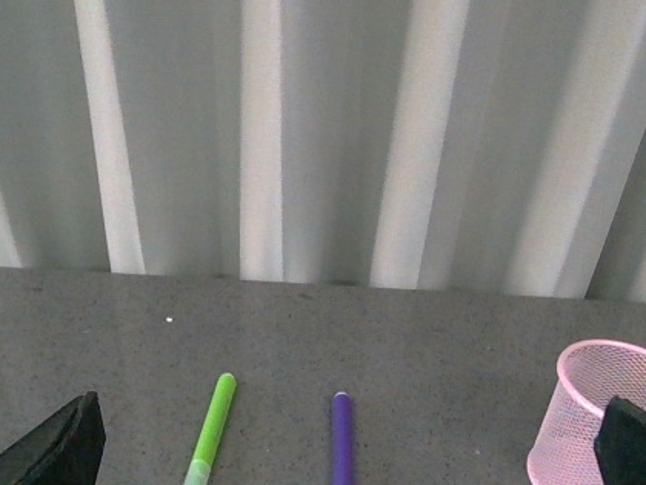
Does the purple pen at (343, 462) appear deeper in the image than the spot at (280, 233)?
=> No
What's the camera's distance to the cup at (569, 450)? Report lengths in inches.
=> 15.9 in
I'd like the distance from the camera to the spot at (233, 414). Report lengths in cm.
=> 48.6 cm
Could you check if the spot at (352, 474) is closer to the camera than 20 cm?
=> No
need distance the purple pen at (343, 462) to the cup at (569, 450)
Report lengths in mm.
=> 154 mm
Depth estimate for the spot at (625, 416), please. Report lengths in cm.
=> 9.4 cm
